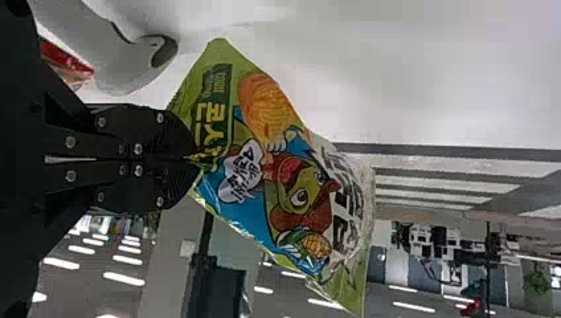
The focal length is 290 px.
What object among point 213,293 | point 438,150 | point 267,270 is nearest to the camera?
point 213,293

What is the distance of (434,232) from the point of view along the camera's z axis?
828.7 cm

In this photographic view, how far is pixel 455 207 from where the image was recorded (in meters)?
5.387

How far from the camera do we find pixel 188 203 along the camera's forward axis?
8.120 feet

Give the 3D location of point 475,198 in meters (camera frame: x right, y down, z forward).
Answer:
(2.922, 0.618, 4.371)

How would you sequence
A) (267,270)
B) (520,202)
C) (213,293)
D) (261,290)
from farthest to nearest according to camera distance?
(267,270), (261,290), (520,202), (213,293)

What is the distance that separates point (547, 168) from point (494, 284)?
12.403 m

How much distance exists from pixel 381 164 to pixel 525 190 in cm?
186.4

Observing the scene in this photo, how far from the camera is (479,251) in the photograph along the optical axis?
7.647m

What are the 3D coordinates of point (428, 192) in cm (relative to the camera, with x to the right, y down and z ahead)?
(225.8, 55.3, 452.0)

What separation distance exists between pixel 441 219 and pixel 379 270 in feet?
26.245

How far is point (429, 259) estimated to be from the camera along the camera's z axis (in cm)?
902.3

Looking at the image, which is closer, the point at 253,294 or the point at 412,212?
the point at 253,294

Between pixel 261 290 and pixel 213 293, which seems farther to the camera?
pixel 261 290

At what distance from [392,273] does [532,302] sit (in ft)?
16.986

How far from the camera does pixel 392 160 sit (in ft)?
10.444

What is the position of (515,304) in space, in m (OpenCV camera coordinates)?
(9.309, 5.914, 11.531)

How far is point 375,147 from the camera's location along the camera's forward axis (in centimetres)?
285.8

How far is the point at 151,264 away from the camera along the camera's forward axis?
2396 mm

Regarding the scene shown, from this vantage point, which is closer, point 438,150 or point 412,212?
point 438,150

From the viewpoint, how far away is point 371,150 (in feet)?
9.620

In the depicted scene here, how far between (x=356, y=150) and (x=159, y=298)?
7.375 feet

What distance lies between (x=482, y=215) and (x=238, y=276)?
18.578ft
